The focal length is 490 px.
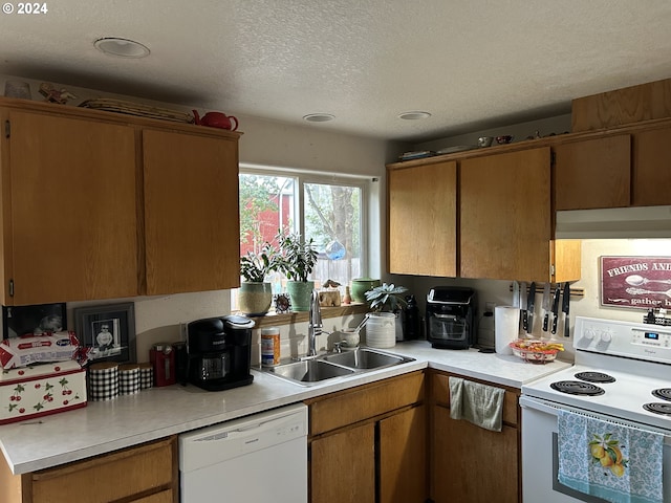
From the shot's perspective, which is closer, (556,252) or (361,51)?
(361,51)

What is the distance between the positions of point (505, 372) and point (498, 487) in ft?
1.92

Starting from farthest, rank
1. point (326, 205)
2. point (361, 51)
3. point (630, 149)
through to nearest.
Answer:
1. point (326, 205)
2. point (630, 149)
3. point (361, 51)

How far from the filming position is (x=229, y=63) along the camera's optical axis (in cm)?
191

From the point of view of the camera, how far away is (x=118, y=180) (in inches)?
80.0

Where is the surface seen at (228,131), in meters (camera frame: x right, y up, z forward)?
(-0.52, 0.58, 2.36)

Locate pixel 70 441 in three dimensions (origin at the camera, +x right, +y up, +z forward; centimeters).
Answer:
(-91, -65, 167)

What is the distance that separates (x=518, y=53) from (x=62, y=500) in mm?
2255

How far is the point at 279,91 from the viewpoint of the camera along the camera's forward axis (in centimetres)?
229

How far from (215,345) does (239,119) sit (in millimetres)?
1272

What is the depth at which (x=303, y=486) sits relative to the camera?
2193 millimetres

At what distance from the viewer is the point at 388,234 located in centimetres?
346

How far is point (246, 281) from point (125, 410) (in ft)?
3.18

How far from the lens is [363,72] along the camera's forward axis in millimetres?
2035

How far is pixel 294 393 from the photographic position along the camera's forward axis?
2.20 meters

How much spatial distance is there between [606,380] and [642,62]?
147 centimetres

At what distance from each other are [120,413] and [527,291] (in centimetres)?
231

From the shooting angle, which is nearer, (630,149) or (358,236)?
(630,149)

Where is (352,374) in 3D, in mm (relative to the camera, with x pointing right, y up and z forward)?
(91, -647, 2551)

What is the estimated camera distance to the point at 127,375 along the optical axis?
218 cm

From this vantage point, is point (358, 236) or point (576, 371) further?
point (358, 236)

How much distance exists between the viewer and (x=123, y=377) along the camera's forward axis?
2170 millimetres

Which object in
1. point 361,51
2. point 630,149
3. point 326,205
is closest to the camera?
point 361,51
